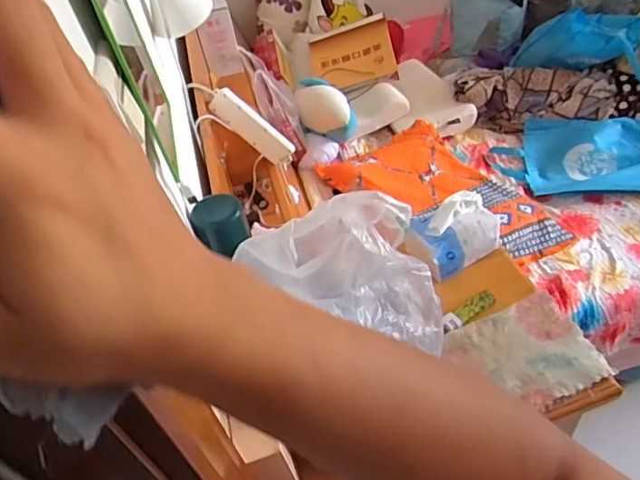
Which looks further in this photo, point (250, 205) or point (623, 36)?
point (623, 36)

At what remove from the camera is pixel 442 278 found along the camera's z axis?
0.762 meters

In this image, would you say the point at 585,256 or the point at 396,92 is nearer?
the point at 585,256

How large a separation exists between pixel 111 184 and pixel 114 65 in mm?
305

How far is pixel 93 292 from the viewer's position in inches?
6.29

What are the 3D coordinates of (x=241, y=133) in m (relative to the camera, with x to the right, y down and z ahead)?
(-0.167, -0.229, 1.096)

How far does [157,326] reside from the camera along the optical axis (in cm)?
17.6

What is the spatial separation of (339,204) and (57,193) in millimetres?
408

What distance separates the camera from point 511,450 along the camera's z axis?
26.7cm

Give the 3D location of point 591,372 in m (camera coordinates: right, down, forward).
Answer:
(0.338, 0.165, 0.615)

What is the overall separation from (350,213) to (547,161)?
1313 mm

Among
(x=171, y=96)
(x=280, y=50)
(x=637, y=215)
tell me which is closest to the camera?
(x=171, y=96)

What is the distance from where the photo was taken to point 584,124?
5.422ft

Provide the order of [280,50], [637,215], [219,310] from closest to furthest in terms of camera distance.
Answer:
1. [219,310]
2. [637,215]
3. [280,50]

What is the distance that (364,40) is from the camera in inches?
77.41

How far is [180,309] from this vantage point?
0.602 feet

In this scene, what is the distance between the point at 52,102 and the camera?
0.158 metres

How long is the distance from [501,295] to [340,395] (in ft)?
1.929

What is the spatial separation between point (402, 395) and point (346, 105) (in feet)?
4.657

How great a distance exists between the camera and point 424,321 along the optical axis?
593 millimetres

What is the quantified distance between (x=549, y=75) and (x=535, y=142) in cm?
27.5

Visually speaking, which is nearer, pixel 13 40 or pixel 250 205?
pixel 13 40

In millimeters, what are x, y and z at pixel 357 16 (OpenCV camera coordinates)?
(162, -949, 2147)
